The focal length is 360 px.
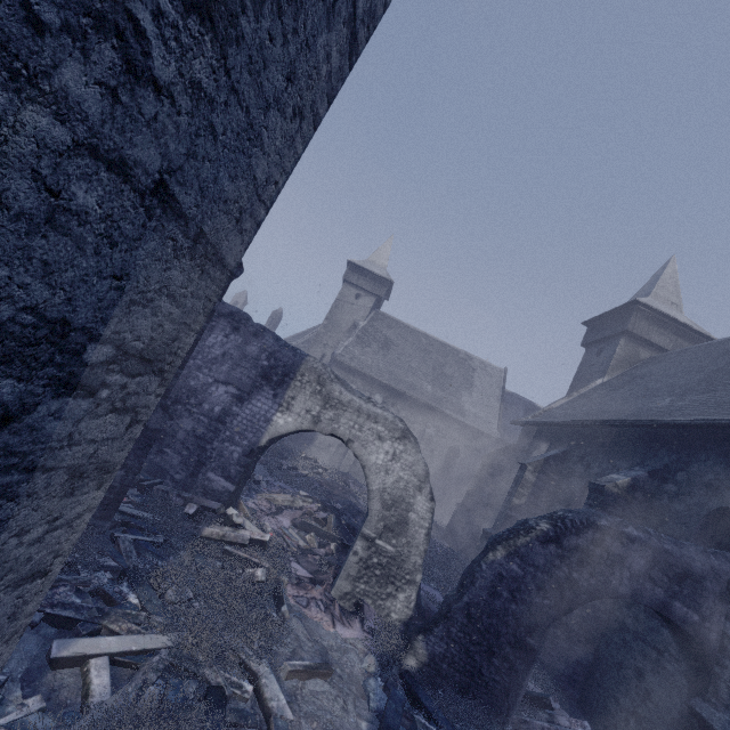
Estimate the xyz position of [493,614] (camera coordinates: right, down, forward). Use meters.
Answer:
(2.21, 4.28, 6.27)

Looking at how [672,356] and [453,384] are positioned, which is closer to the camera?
[672,356]

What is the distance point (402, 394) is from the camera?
2688 cm

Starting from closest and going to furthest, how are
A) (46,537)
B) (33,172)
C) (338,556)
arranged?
(33,172), (46,537), (338,556)

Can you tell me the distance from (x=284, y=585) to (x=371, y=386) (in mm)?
20126

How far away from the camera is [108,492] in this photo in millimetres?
5816

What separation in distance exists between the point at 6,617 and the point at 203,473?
5.82 meters

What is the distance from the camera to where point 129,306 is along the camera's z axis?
2248 mm

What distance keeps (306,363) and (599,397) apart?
13.7m

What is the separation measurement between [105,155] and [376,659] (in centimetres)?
752

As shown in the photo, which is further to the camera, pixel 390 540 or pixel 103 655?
pixel 390 540

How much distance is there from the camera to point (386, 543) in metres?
7.59

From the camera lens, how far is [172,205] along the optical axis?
2.20 metres

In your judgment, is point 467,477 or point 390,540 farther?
point 467,477

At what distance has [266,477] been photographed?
1416cm

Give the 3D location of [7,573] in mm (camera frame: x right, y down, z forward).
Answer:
(-2287, 1331, 2334)

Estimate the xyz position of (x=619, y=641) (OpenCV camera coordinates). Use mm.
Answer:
(5768, 6258, 8258)

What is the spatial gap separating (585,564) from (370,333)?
24.6 meters

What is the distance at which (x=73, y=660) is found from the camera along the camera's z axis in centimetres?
362

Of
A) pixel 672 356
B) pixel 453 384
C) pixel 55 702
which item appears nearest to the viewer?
pixel 55 702

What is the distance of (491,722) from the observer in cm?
598

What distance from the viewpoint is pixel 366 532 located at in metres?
7.63

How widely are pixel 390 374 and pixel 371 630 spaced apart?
21138 millimetres
